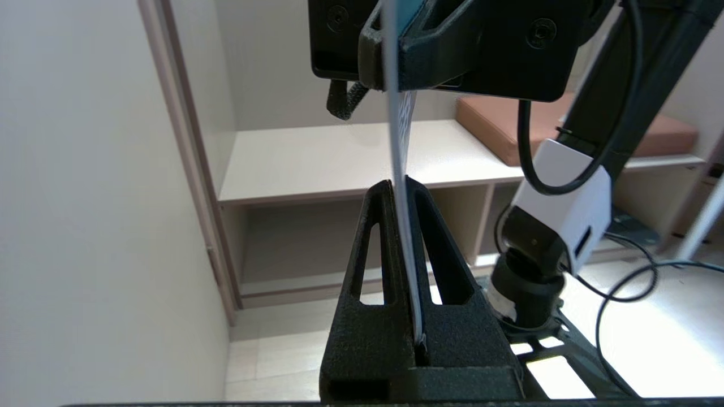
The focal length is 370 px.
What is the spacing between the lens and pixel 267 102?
1.300 metres

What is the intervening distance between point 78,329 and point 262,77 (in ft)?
3.448

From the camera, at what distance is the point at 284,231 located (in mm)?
1428

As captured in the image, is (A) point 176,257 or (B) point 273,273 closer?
(A) point 176,257

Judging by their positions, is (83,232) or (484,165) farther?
(484,165)

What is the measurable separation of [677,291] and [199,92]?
1.645 meters

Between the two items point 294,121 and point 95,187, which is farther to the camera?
point 294,121

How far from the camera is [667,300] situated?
4.078 ft

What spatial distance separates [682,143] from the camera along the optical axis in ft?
4.156

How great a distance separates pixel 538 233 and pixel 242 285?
3.176 ft

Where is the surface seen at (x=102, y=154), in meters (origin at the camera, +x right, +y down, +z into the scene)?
(-0.324, -0.068, 0.454)

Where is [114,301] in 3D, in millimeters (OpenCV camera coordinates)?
(-305, 114, 448)

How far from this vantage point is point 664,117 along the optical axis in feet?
4.354

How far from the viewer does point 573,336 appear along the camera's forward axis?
18.27 inches

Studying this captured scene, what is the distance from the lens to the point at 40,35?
360 millimetres

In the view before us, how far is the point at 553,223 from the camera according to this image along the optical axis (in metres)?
0.383

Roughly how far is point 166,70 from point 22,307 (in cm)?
50.5
